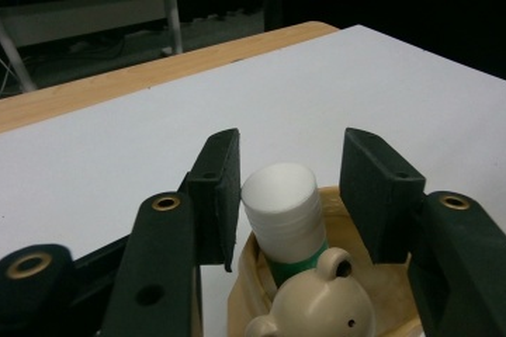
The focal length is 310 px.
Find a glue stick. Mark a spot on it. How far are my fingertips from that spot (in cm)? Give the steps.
Where the fingertips would meet: pixel (283, 155), depth: about 10.8 cm
Glue stick: pixel (279, 193), depth: about 9.9 cm
Forward = object depth - fingertip depth = 9.9 - 10.8 = -0.9 cm
Right of the fingertips: about -0.2 cm
Down from the fingertips: about 1.2 cm
Total distance = sqrt(forward^2 + right^2 + down^2) = sqrt((-0.9)^2 + (-0.2)^2 + 1.2^2) = 1.5 cm
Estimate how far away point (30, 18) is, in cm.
128.0
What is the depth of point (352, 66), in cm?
41.8
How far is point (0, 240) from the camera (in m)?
0.193
